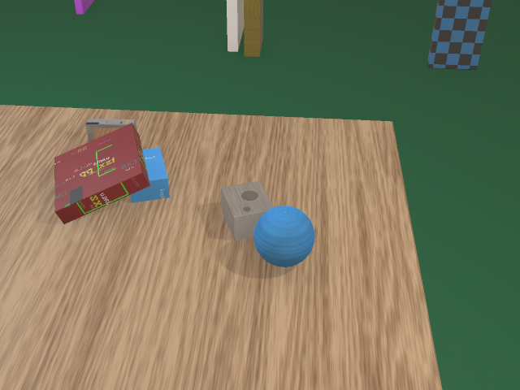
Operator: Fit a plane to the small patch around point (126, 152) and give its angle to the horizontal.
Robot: 20 degrees
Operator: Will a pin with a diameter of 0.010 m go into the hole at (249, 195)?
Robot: yes
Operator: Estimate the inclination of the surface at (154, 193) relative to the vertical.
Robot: 0 degrees
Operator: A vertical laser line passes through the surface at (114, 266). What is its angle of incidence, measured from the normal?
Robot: 0 degrees
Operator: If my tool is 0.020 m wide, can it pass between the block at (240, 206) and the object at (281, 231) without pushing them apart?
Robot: no
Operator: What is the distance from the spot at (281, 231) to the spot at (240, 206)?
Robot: 0.089 m
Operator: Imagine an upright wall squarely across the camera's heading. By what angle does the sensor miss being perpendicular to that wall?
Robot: 54 degrees
